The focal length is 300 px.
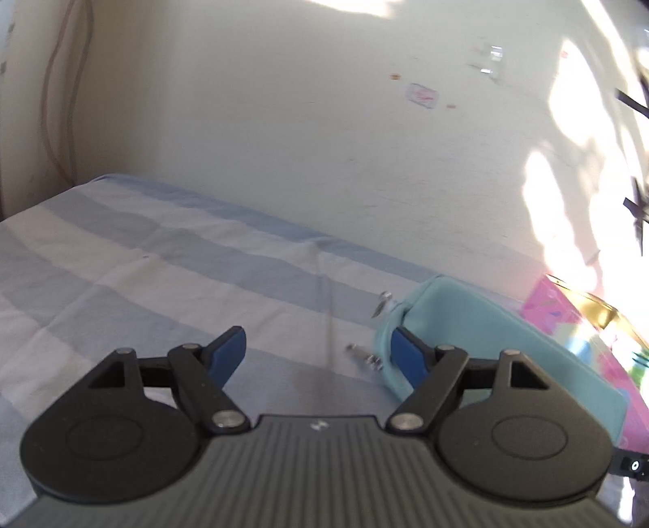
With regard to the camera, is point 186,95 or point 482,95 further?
point 186,95

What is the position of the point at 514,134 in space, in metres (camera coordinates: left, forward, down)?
(-0.261, 0.312, -0.168)

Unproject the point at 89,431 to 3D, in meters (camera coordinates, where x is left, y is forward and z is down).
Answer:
(0.051, 0.045, 0.038)

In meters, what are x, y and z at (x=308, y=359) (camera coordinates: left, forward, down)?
(0.006, 0.202, 0.068)

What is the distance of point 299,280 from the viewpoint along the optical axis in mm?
285

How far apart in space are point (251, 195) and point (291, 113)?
122mm

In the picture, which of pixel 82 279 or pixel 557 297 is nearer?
pixel 82 279

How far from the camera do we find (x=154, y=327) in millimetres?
182

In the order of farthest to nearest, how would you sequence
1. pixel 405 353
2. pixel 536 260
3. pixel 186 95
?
pixel 536 260 → pixel 186 95 → pixel 405 353

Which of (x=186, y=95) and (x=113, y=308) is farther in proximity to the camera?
(x=186, y=95)

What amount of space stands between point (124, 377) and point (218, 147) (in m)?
0.353

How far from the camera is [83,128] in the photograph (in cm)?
35.5

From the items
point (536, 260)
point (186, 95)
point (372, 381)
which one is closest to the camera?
point (372, 381)

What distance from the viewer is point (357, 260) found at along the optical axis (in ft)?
1.189

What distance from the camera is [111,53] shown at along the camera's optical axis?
29.5 centimetres

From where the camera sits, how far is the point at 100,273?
7.98 inches

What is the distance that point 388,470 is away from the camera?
0.045 m

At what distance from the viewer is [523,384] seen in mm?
70

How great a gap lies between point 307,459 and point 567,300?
15.60 inches

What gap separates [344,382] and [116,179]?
0.408 metres

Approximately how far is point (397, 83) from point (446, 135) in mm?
88

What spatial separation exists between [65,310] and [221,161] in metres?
0.281

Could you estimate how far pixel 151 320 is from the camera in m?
0.185
